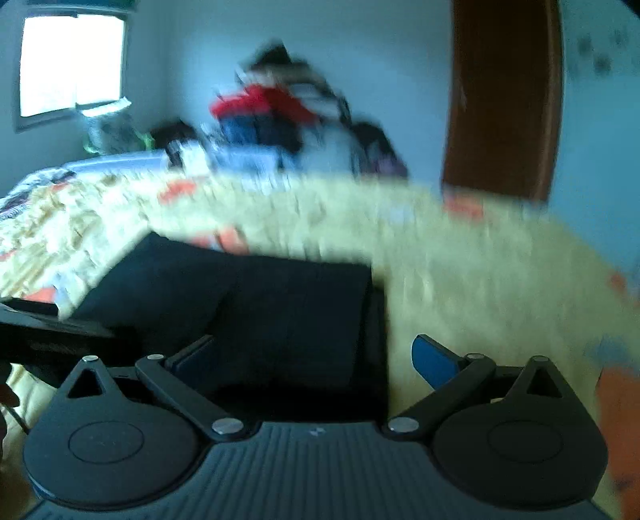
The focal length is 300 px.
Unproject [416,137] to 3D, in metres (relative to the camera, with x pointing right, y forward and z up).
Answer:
(0.759, 2.095, 1.020)

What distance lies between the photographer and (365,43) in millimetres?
1820

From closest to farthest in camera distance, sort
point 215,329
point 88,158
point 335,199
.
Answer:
1. point 215,329
2. point 335,199
3. point 88,158

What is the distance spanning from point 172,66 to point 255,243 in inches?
117.27

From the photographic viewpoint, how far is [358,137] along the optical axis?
2.054m

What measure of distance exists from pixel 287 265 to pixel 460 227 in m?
0.302

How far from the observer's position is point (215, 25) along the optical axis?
6.282 ft

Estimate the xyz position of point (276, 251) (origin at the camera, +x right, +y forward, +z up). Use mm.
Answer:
(-50, 342, 19)

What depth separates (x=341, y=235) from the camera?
38.2 centimetres

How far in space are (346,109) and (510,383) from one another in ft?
7.587

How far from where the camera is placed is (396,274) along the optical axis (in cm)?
30.0

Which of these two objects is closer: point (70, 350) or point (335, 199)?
point (70, 350)

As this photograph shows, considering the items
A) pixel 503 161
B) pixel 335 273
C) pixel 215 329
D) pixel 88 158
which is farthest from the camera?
pixel 503 161

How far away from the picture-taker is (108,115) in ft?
5.229

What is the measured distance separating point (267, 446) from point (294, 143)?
1.916 m

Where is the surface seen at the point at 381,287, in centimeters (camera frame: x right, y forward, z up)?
(5.8, 27.4, -1.8)

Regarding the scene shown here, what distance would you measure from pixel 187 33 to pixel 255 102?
1.589 meters

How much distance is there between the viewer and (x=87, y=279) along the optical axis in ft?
0.853

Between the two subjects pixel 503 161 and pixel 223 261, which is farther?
pixel 503 161

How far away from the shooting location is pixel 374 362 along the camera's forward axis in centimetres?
18.1

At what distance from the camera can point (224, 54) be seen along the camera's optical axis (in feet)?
6.729

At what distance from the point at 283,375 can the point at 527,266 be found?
336mm

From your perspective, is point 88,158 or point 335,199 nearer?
point 335,199
